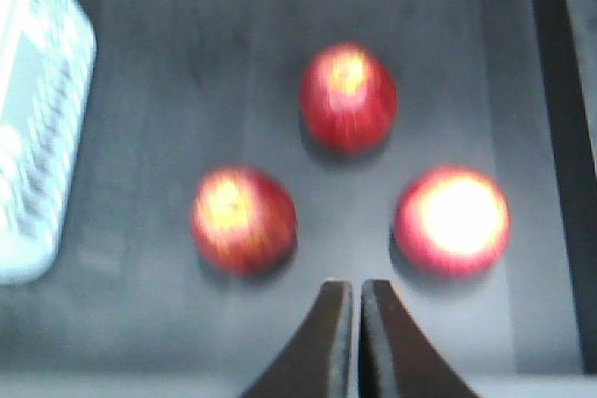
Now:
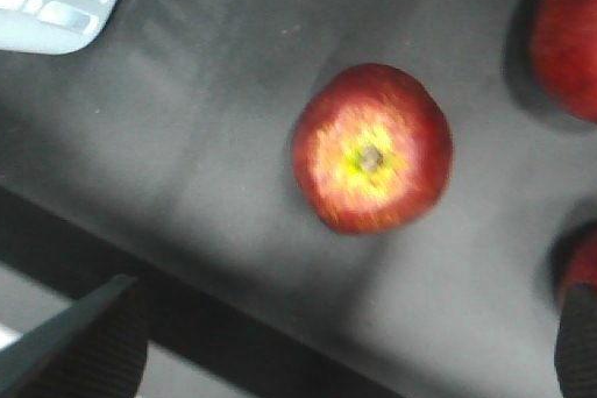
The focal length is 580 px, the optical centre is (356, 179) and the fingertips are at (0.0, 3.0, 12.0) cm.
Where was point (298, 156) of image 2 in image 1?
[192, 232]
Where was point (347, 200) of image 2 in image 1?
[227, 235]
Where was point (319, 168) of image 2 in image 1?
[204, 227]
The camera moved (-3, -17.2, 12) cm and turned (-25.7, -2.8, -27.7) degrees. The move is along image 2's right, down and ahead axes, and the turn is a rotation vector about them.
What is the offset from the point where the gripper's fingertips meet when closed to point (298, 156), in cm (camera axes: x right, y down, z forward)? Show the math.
In image 1: (192, 232)
Lens distortion: small
With the camera's turn undone = (192, 232) rotated by (25.7, 2.8, 27.7) degrees = (268, -111)
Disparity in y = -111 - 156 = -267 px
Pixels from centre = -111 - 179 = -290 px
Depth = (focal length * move down - pixels from centre * move ahead) / disparity = (580 * (-17.2) - (-290) * 12) / (-267) = (-9976 - (-3480)) / (-267) = -6496 / (-267) = 24.3 cm
Right of the camera = (x - centre x) * depth / focal length = (298 - 356) * 24.3 / 580 = -2.4 cm
Down from the camera = (y - centre y) * depth / focal length = (156 - 179) * 24.3 / 580 = -1.0 cm
From the fingertips = (right, down, depth) - fingertips = (-2.4, -1.0, 24.3) - (0.0, 3.0, 12.0) = (-2.4, -4.0, 12.3) cm
Would closing now pinch that exact spot? no
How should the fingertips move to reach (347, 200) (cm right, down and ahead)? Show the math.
In image 1: (227, 235)
Lens distortion: small
With the camera's turn undone = (227, 235) rotated by (25.7, 2.8, 27.7) degrees = (300, -90)
Disparity in y = -90 - 200 = -290 px
Pixels from centre = -90 - 179 = -269 px
Depth = (focal length * move down - pixels from centre * move ahead) / disparity = (580 * (-17.2) - (-269) * 12) / (-290) = (-9976 - (-3228)) / (-290) = -6748 / (-290) = 23.3 cm
Right of the camera = (x - centre x) * depth / focal length = (347 - 356) * 23.3 / 580 = -0.4 cm
Down from the camera = (y - centre y) * depth / focal length = (200 - 179) * 23.3 / 580 = 0.8 cm
From the fingertips = (right, down, depth) - fingertips = (-0.4, 0.8, 23.3) - (0.0, 3.0, 12.0) = (-0.4, -2.2, 11.3) cm
Would closing now pinch that exact spot? no
